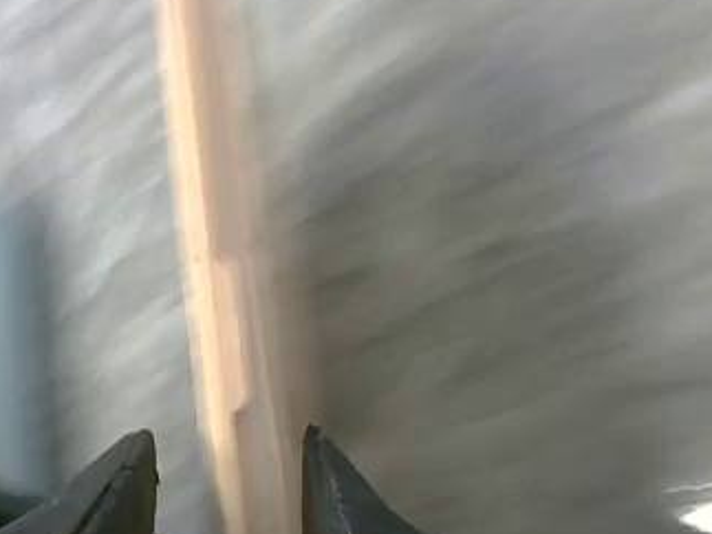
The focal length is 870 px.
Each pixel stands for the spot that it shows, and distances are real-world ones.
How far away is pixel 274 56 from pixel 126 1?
111 millimetres

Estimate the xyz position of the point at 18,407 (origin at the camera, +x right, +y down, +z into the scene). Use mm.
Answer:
(-118, 49, 289)

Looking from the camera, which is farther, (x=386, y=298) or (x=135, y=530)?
(x=386, y=298)

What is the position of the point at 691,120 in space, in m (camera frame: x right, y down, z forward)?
(0.063, -0.027, 0.177)

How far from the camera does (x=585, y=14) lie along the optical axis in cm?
20.0

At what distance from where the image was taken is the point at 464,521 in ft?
0.601

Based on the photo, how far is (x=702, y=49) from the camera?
0.180 meters

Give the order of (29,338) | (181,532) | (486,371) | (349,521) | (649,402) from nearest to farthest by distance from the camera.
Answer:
(349,521), (649,402), (486,371), (181,532), (29,338)

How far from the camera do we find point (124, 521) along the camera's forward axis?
0.117m

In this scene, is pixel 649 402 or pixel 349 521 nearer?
pixel 349 521

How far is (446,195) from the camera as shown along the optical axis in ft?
0.694

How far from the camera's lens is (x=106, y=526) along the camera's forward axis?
0.339ft

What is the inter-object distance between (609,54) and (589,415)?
0.076m

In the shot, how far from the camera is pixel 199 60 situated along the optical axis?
0.162m

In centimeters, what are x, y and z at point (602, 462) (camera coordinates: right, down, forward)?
(4.7, 3.7, 16.8)

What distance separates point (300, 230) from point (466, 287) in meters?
0.060

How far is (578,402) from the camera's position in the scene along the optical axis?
17.4 cm

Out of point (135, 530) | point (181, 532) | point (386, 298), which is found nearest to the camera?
point (135, 530)

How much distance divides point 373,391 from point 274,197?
73 mm

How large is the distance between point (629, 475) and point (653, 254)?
0.042 m

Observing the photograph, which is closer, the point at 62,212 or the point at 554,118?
the point at 554,118

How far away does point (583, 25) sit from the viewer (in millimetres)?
200

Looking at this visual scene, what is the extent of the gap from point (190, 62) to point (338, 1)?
0.107 meters
